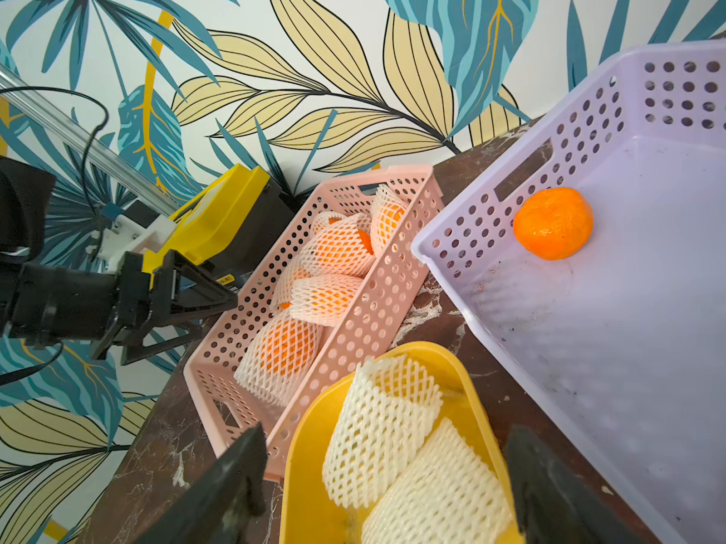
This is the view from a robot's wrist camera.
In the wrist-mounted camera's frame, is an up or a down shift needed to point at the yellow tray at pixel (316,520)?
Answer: down
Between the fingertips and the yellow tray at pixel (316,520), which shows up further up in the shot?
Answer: the fingertips
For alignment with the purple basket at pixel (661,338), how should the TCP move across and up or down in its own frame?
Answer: right 18.8 cm, then down 4.5 cm
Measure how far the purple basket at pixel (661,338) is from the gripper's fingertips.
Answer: 22.0 cm
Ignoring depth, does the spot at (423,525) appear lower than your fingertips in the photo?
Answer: yes
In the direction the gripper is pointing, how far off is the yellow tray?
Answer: 7.1 cm
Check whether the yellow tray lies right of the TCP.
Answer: no
